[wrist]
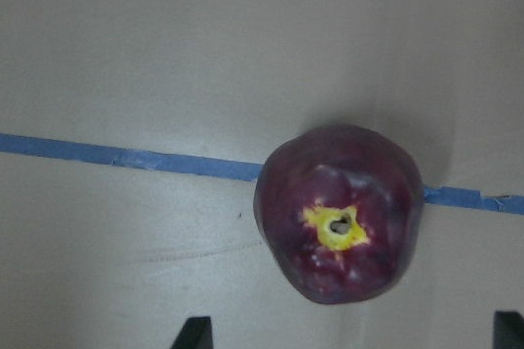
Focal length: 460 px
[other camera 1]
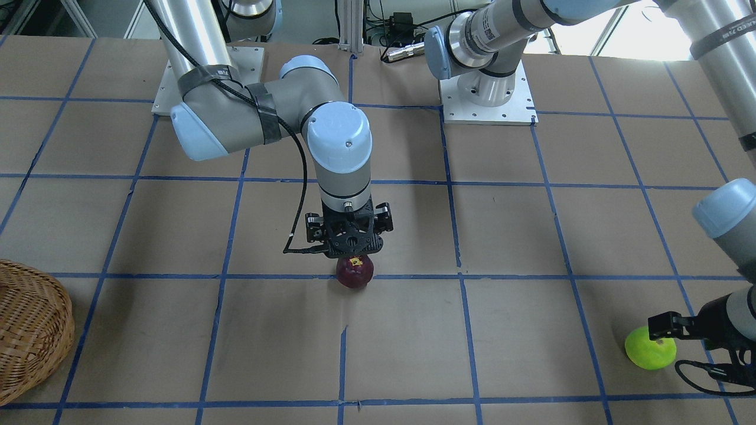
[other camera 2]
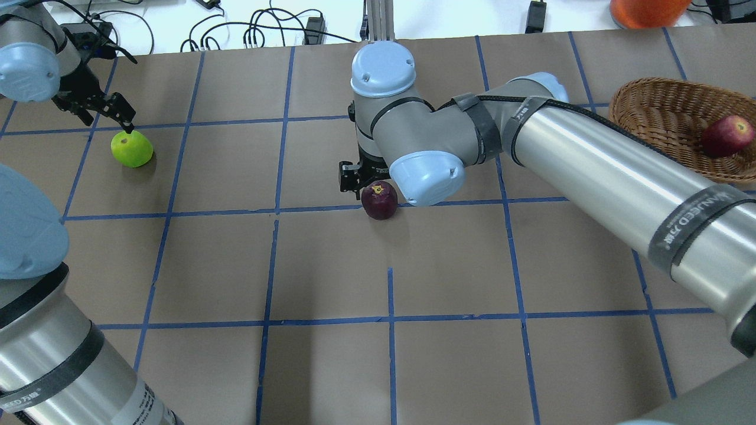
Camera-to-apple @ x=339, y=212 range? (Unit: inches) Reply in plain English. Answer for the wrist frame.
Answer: Measured from the camera, the apple @ x=339, y=212 is 6.8 inches away.
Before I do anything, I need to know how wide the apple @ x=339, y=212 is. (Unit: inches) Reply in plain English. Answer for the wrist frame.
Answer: The apple @ x=339, y=212 has a width of 2.8 inches.
